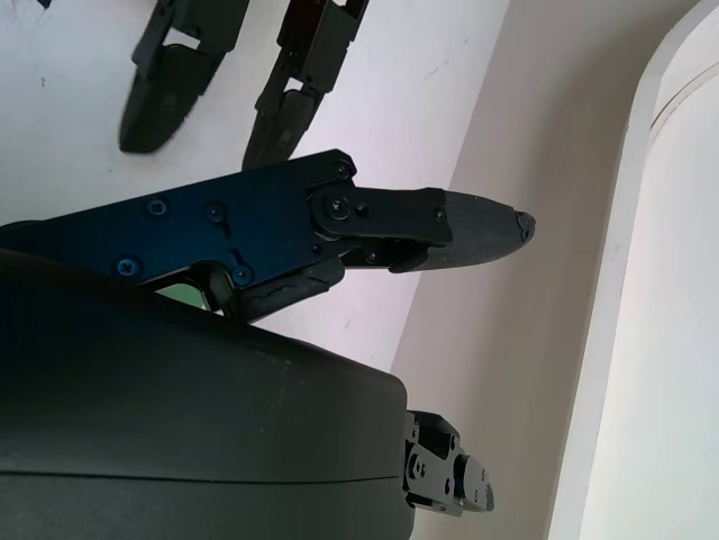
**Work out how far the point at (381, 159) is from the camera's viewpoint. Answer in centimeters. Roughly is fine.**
Close to 44 centimeters.

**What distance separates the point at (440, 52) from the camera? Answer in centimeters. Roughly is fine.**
Depth: 52 centimeters.

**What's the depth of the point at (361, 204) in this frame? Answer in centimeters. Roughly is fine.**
It's 9 centimeters away.

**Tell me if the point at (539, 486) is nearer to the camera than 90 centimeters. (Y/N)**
Y

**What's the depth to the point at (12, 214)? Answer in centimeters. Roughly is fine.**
18 centimeters, roughly.

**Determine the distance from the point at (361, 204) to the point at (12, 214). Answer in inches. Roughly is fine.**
Approximately 7 inches.

